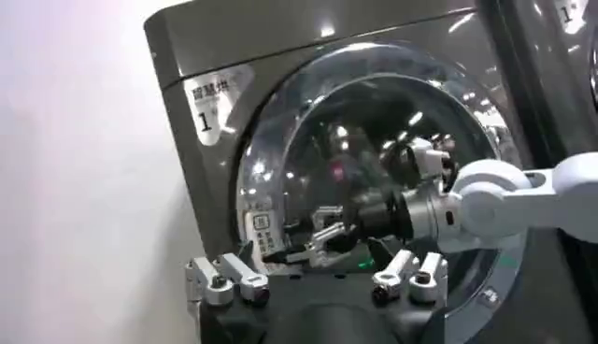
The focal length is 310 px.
Need the camera-distance difference: the spot at pixel (x=106, y=315) minus the spot at pixel (x=493, y=325). It's 62.6 centimeters deeper.
Could you tell me how far apart the spot at pixel (x=377, y=206) and the spot at pixel (x=106, y=315) really are? Roughly 125.6 centimeters in a straight line.
Depth of the spot at pixel (x=318, y=116) from the viewer? The camera is 52.6 centimeters from the spot at pixel (x=318, y=116).
Distance of the spot at pixel (x=377, y=206) from the lens? About 38.9 centimeters.
The spot at pixel (x=246, y=104) and the spot at pixel (x=74, y=60): which of them is farther from the lens? Farther: the spot at pixel (x=74, y=60)
Find the distance between the spot at pixel (x=301, y=136) and the spot at pixel (x=493, y=325). That's roughly 48.4 centimeters.
